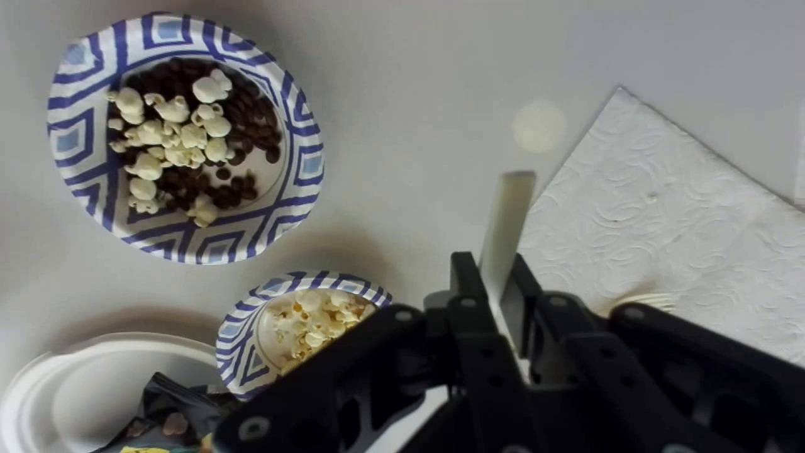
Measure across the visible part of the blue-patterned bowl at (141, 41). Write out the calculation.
Actual size ≈ 14.6 cm
Opposite edges: (70, 189), (299, 89)
Size in pixels = √((299 − 70)² + (189 − 89)²) = 250 px
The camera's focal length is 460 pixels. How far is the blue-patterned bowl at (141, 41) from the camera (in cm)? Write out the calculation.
Depth = focal length × actual size ÷ size in pixels = 460 × 14.6 ÷ 250 = 26.9 cm
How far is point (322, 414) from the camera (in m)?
0.089
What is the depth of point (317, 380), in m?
0.096
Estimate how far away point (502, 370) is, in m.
0.093
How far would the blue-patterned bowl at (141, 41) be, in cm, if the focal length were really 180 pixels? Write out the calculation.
Depth = focal length × actual size ÷ size in pixels = 180 × 14.6 ÷ 250 = 10.5 cm
